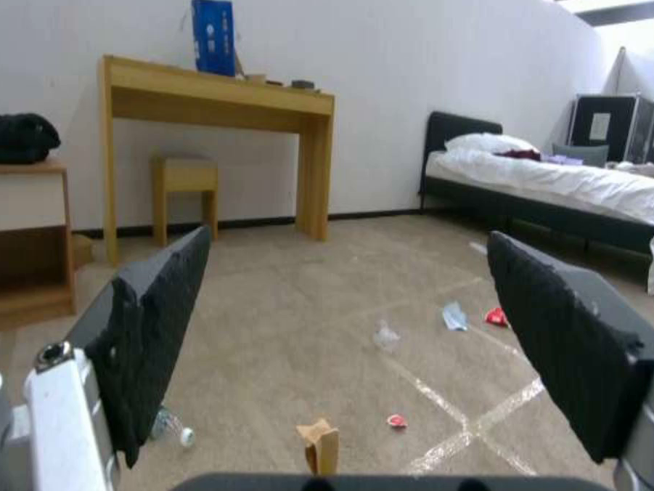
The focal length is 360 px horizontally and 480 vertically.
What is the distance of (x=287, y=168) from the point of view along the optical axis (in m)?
2.837

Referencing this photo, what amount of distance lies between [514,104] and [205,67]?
4.074 m

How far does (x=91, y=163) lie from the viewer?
6.595 ft

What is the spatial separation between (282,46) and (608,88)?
6.450 metres

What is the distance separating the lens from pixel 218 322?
57.30 inches

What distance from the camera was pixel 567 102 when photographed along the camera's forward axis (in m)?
5.408

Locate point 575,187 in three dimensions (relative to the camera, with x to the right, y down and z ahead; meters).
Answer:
(1.842, -0.326, 2.645)

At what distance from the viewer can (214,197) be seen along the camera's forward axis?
7.551 ft

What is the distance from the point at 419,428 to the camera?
1045mm

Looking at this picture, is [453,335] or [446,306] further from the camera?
[446,306]

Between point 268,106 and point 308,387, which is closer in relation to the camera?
point 308,387

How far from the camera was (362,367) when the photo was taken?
1.286m

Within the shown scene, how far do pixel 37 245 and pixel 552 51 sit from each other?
585.3 cm

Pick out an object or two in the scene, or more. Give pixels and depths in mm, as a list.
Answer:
- paper bag (321,444): 763 mm

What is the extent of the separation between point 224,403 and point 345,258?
1.369 m

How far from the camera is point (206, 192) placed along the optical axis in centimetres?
237.1

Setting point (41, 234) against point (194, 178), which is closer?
point (41, 234)

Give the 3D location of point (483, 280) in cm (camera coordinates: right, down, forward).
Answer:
(96.5, 15.8, 220.8)
